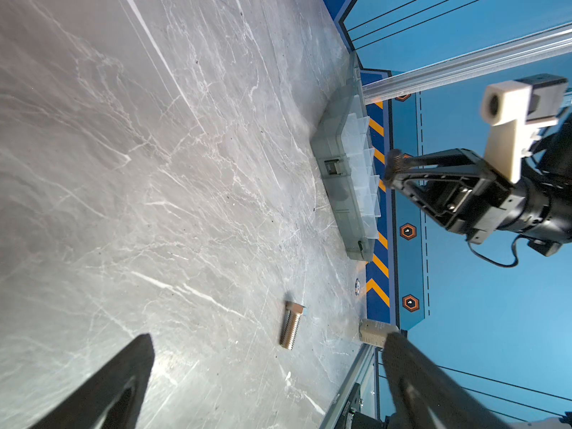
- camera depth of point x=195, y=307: 18.5 cm
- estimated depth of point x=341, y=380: 50.2 cm
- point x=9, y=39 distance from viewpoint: 9.8 cm
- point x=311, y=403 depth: 37.6 cm
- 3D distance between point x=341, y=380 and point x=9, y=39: 60.8 cm
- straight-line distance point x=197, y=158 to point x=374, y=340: 61.6 cm
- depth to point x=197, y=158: 19.0 cm
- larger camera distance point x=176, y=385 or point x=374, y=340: Point x=374, y=340
